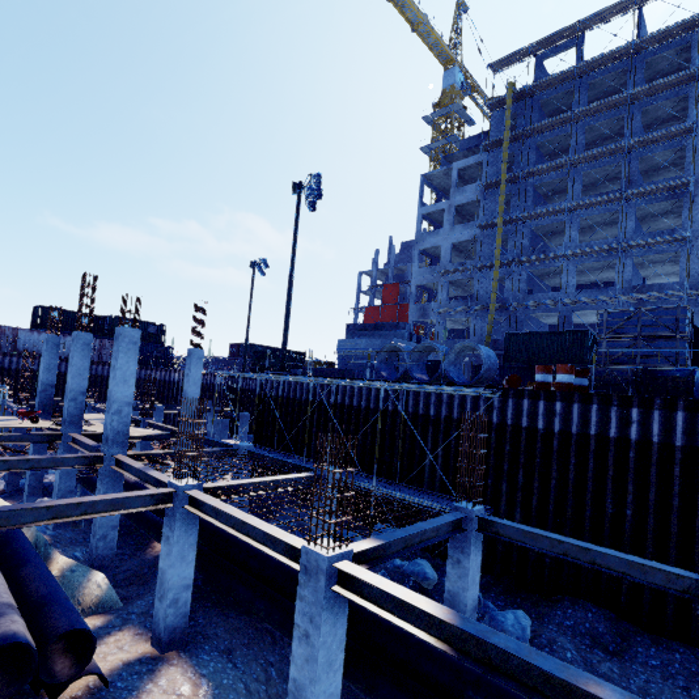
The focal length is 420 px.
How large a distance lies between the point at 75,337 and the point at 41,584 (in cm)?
1069

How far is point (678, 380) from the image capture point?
12.2 metres

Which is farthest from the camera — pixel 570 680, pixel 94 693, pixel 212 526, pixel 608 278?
pixel 608 278

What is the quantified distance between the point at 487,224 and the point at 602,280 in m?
12.5

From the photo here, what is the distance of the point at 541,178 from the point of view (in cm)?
3913

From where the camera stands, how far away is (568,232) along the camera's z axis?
121 feet

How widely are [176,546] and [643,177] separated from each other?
45.3 meters

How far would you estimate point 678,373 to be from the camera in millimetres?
12101

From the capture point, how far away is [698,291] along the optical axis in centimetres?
2917

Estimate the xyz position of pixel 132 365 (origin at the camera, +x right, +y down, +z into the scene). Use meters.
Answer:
(-7.16, 0.58, 13.73)

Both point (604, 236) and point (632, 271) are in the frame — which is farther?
point (604, 236)

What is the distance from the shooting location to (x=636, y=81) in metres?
35.1

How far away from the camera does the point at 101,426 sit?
19.1 meters

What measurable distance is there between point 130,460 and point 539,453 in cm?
1290

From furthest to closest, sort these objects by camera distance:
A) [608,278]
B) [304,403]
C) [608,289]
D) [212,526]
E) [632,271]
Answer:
[608,278]
[632,271]
[608,289]
[304,403]
[212,526]

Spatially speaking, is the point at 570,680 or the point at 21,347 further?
the point at 21,347

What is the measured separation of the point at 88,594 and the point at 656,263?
43174mm

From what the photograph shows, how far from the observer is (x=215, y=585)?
1255cm

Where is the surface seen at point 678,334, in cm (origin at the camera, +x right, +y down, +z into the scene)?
(942, -39, 1216)

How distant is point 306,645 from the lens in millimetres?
6371

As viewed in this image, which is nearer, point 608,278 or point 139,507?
point 139,507

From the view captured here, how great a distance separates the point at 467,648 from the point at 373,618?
428cm

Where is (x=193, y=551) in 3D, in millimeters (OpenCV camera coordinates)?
(-3825, 4968, 9935)
